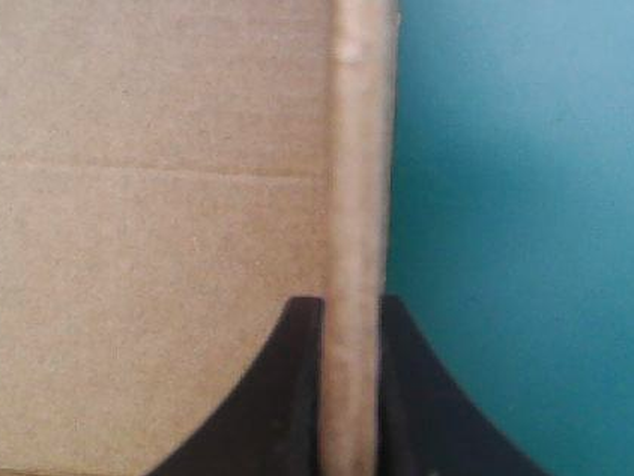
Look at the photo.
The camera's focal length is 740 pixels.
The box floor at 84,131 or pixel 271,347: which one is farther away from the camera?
The box floor at 84,131.
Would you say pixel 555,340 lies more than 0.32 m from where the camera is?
No.
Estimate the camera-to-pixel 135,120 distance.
Approximately 0.175 m.
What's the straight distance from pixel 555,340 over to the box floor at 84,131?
Approximately 0.127 m.
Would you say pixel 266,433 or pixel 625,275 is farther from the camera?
Pixel 625,275.
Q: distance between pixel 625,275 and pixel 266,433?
Approximately 0.130 m.
